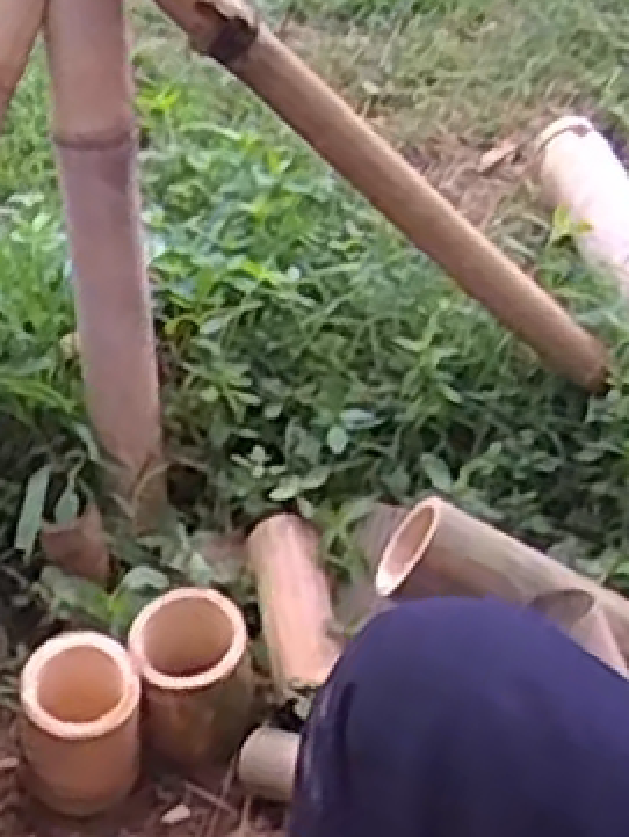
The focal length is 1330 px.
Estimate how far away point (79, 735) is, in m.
0.865
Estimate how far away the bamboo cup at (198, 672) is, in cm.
93.1
